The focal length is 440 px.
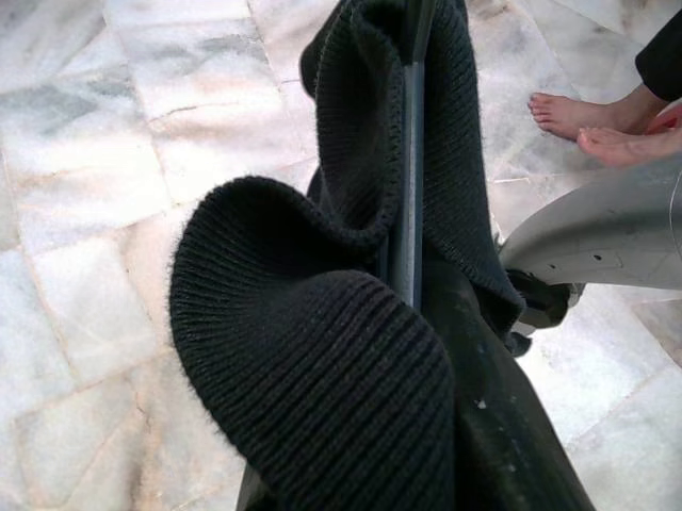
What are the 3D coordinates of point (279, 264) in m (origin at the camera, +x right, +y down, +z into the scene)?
(-0.010, 0.002, 0.067)

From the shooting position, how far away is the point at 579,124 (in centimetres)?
91.7

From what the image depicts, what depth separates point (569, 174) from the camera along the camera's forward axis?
3.109 ft

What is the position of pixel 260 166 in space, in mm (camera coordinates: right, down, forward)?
(-173, -175, 865)

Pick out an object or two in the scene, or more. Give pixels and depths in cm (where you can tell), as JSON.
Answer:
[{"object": "hanger bar", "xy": [410, 127]}, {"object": "folded knit", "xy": [321, 373], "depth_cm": 5.5}]

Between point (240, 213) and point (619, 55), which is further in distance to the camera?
point (619, 55)

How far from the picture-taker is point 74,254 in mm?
783

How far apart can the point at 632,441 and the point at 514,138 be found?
0.630 metres

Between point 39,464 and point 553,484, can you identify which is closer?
point 553,484

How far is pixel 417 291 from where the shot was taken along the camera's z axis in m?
0.070

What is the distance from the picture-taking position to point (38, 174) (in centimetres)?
82.3

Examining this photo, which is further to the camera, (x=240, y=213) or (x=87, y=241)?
(x=87, y=241)

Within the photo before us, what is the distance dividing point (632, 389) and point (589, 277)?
0.610 meters

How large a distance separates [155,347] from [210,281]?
0.772m

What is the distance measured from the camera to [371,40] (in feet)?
0.276

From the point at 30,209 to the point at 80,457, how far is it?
1.489ft

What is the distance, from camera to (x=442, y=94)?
8.5 centimetres

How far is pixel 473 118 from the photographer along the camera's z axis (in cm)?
9.0
